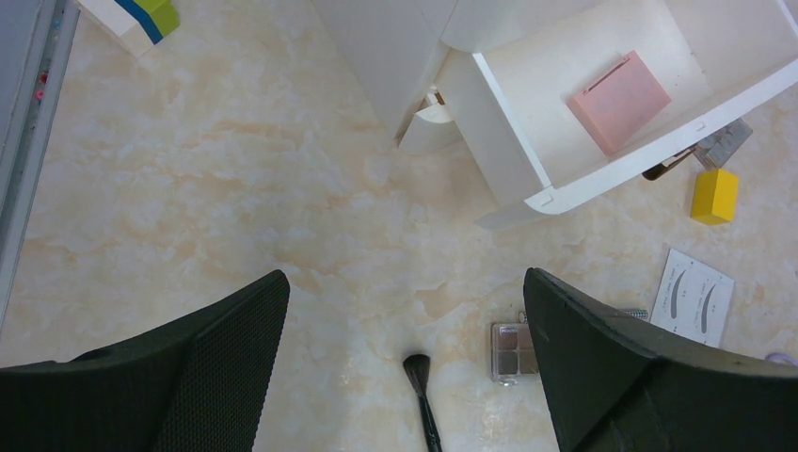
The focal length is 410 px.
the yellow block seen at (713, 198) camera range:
40.3 cm
